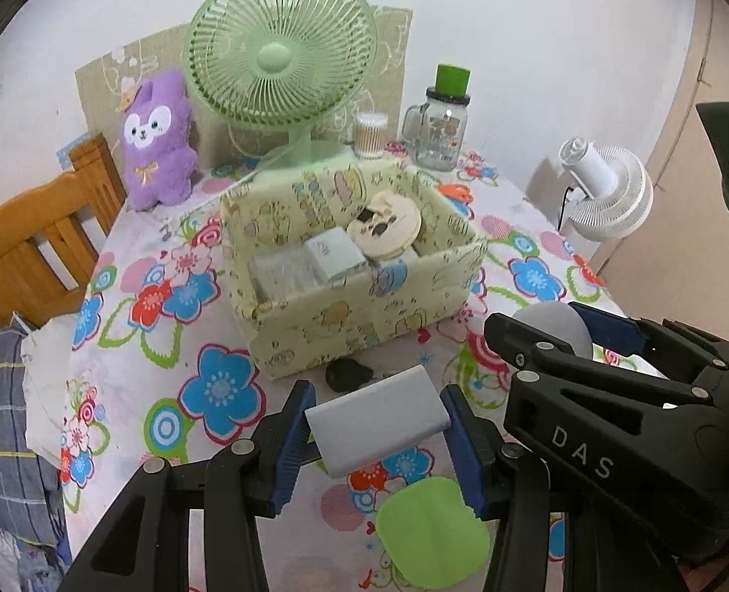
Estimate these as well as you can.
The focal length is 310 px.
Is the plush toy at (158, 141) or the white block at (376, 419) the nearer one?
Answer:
white block
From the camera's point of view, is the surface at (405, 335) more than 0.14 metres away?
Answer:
Yes.
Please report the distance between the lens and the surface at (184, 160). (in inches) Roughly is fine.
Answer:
15
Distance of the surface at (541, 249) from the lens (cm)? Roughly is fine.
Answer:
39
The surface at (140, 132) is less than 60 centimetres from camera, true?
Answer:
Yes.
